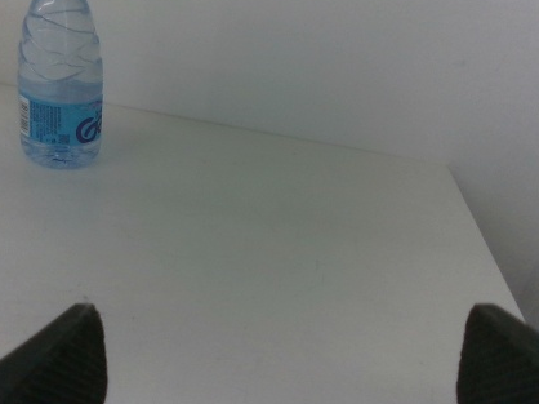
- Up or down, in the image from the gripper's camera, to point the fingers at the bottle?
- In my own camera frame, to point at the bottle I have to go up.
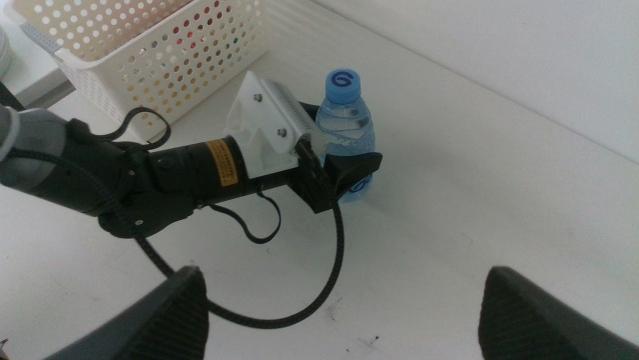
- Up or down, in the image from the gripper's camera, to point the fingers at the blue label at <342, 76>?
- In my own camera frame, to point at the blue label at <342, 76> I have to go up.
